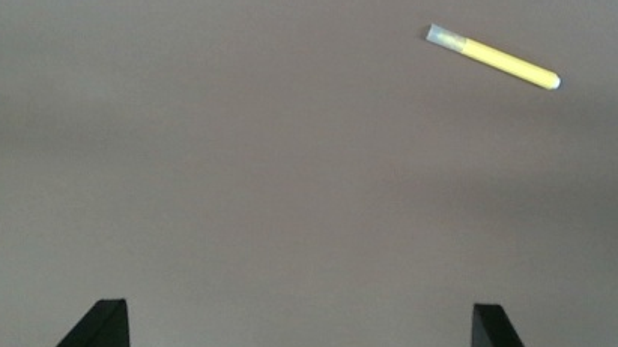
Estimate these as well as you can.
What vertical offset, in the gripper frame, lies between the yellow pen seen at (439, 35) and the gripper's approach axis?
Up: 8.0 centimetres.
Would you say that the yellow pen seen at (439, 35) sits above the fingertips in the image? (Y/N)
Y.
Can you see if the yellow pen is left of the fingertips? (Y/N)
N.
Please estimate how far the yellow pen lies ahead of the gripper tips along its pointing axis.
39.8 centimetres.
